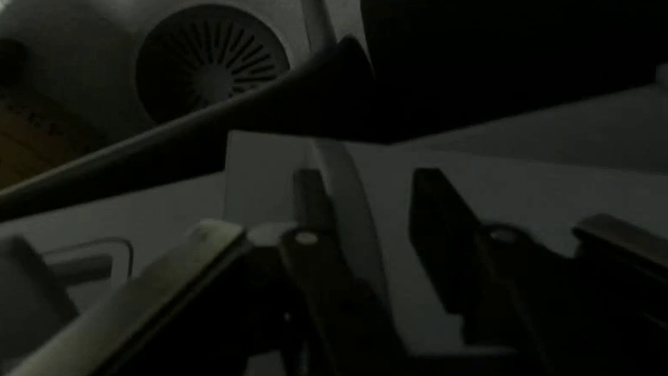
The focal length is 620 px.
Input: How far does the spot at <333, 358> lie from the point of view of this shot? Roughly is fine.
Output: roughly 3 inches
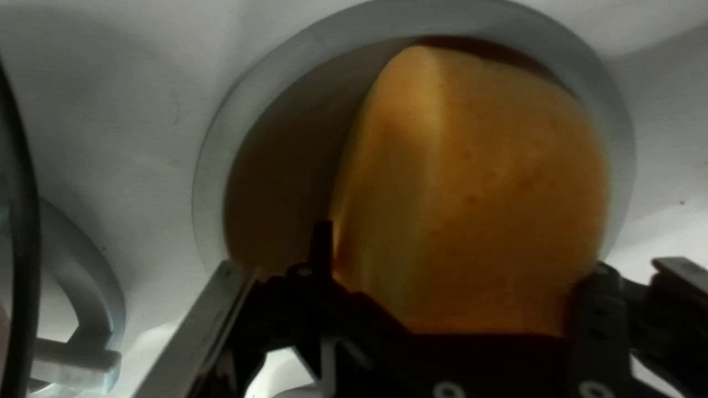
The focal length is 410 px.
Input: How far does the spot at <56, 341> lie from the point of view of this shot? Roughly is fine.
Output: roughly 6 inches
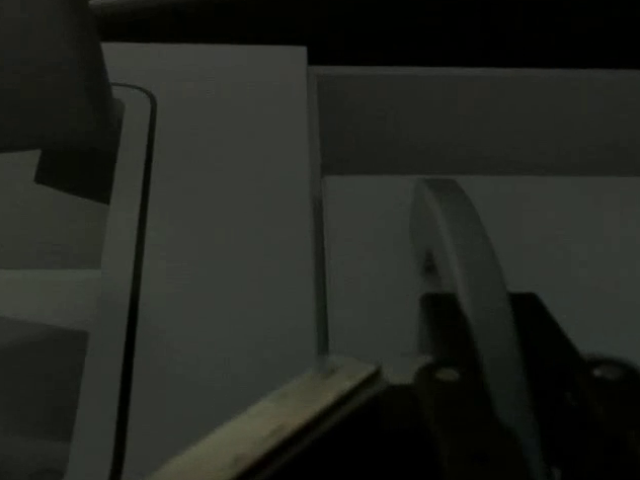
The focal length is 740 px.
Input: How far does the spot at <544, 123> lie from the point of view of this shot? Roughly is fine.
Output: roughly 13 inches
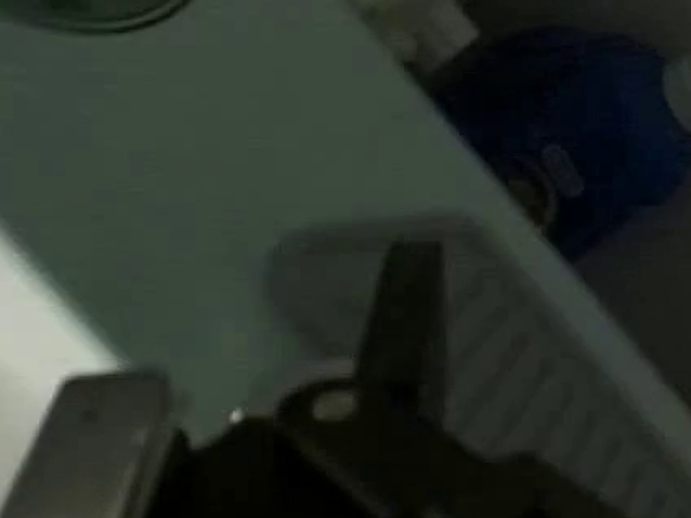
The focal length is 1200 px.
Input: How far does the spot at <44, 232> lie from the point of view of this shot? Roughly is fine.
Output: roughly 6 inches
